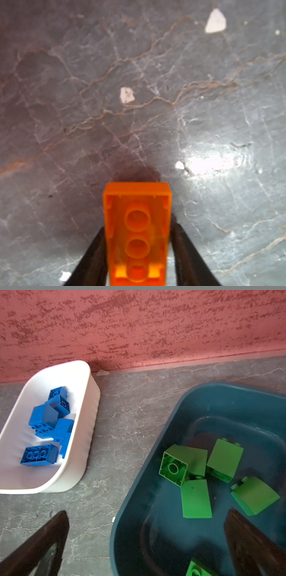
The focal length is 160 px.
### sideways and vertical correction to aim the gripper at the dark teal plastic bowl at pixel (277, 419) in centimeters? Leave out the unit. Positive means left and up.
[-16.8, 0.7]

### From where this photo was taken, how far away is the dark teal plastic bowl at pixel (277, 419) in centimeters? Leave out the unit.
20.0

